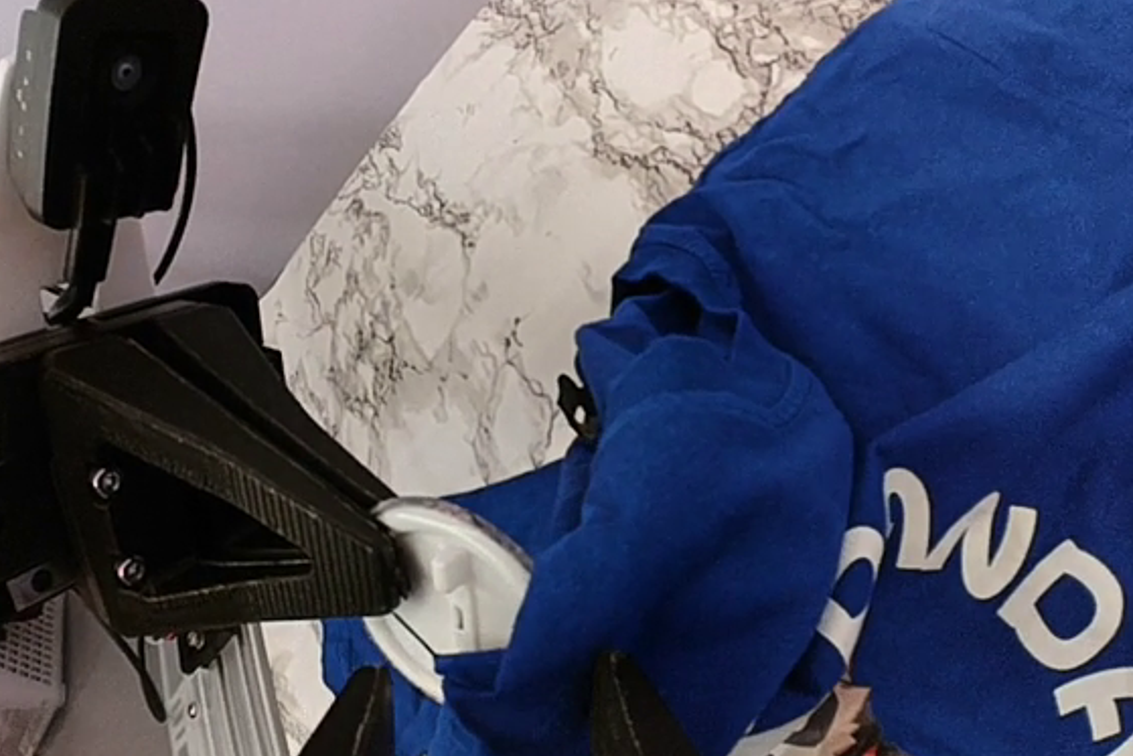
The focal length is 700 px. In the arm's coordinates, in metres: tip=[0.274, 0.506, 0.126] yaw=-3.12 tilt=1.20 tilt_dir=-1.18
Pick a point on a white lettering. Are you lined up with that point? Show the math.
White lettering: at (1067, 562)
Going straight down, the gripper lands at: (496, 694)
Error right in the picture ≈ 0.085 m
Error up in the picture ≈ 0.011 m
Picture right, in the arm's axes = (cos(yaw), sin(yaw)) = (cos(-3.12), sin(-3.12)) = (-1.000, -0.022)
Picture up, in the arm's axes = (-sin(yaw), cos(yaw)) = (0.022, -1.000)
Move = error right × picture right + error up × picture up = 0.085 × (-1.000, -0.022) + 0.011 × (0.022, -1.000) = (-0.085, -0.013) m
New position = tip + move = (0.274, 0.506) + (-0.085, -0.013) = (0.189, 0.493) m
Length of the move = √((-0.085)² + (-0.013)²) = 0.086 m
Lined up (within 0.02 m)? 0.086 ≥ 0.02, so no
